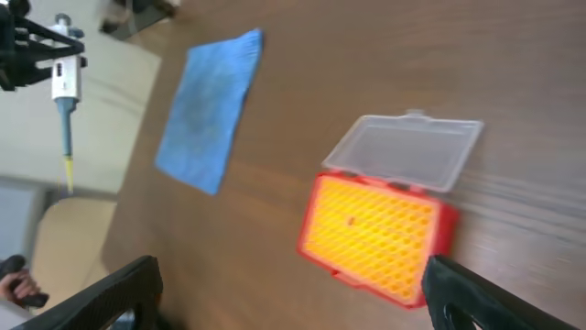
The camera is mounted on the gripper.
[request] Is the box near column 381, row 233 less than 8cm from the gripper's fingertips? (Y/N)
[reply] N.
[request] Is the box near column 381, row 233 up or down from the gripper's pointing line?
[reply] Down.
